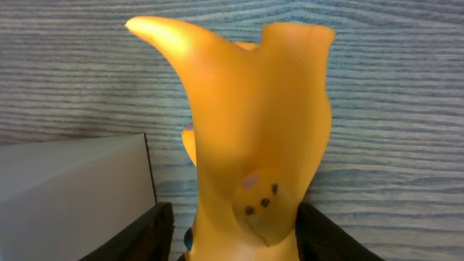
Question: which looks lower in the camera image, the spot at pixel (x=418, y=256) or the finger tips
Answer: the spot at pixel (x=418, y=256)

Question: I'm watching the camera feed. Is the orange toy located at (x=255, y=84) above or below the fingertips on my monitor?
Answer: above

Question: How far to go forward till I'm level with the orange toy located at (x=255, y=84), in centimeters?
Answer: 0.6

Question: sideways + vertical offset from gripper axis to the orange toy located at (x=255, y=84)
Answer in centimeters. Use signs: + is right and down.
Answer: [0.9, -5.2]

